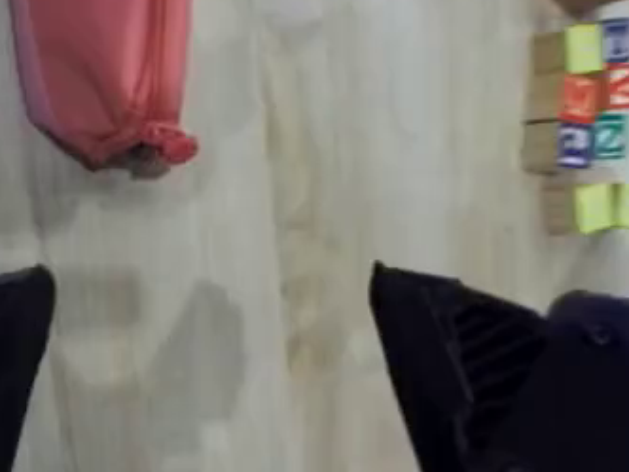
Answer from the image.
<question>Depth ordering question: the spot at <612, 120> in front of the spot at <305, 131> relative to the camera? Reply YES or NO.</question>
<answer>NO</answer>
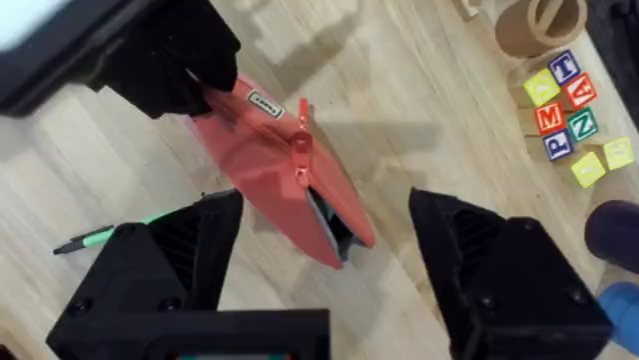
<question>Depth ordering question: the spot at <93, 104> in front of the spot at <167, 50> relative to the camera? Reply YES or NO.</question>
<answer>NO</answer>
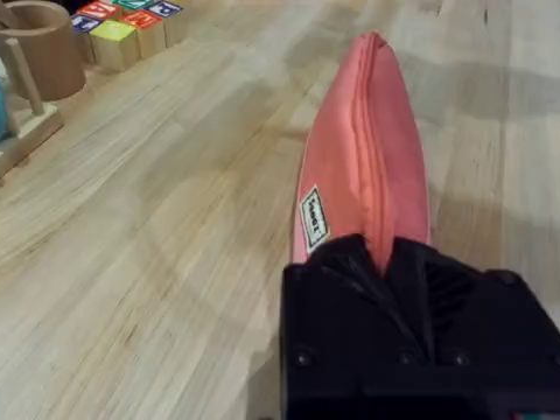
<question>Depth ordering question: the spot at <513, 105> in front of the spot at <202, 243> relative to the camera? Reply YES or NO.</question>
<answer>NO</answer>
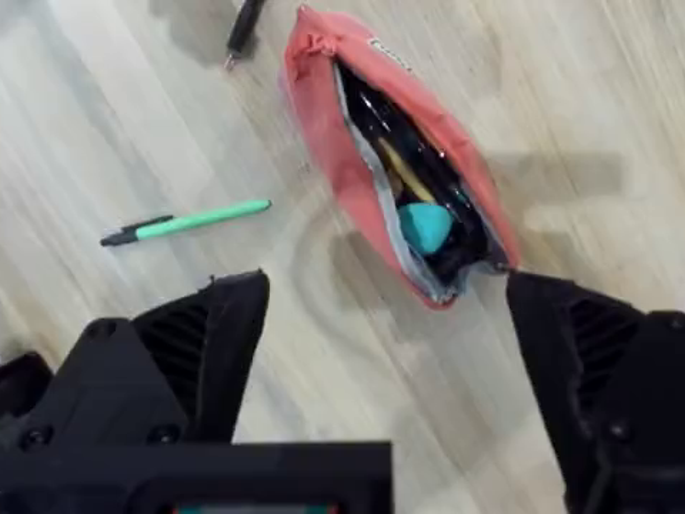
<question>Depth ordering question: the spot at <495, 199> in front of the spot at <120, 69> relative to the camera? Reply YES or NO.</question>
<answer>YES</answer>
